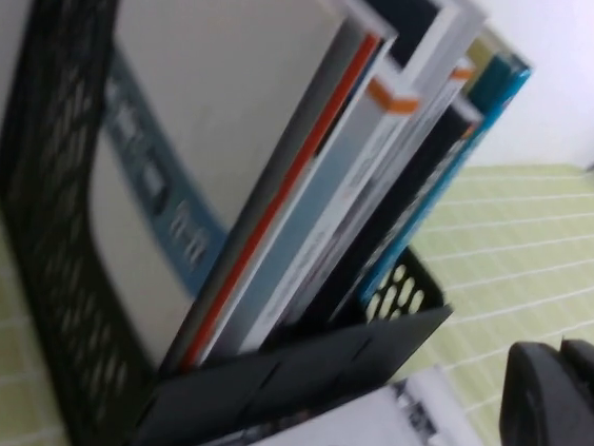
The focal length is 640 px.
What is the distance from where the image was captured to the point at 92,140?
390 mm

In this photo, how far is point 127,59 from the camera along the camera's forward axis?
1.157 ft

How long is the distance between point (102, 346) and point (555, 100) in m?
0.732

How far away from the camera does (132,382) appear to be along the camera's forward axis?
1.150 feet

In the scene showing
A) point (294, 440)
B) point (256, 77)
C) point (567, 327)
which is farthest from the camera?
point (567, 327)

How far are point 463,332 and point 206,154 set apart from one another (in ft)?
1.326

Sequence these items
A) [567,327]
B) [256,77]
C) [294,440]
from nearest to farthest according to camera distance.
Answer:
[256,77]
[294,440]
[567,327]

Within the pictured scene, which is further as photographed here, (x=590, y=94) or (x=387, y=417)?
(x=590, y=94)

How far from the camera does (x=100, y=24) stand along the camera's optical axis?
1.226 ft

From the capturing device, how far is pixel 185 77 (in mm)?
309

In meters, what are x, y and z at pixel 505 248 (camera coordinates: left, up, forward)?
(-0.250, -0.030, 0.768)

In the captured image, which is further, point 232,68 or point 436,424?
point 436,424

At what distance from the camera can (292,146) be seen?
0.263 meters

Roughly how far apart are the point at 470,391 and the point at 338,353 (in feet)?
0.678

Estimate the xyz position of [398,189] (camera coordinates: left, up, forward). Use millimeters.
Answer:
(-61, 20, 380)

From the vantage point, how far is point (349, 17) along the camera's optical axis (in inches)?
9.31

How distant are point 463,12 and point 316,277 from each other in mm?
178

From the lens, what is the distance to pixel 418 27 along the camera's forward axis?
0.287m

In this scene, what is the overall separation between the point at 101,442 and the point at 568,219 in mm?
735

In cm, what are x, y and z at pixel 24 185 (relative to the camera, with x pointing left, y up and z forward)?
(19.9, 2.8, 47.7)

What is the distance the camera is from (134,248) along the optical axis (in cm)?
35.5

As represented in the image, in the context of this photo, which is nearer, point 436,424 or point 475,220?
point 436,424

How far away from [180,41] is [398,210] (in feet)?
0.521
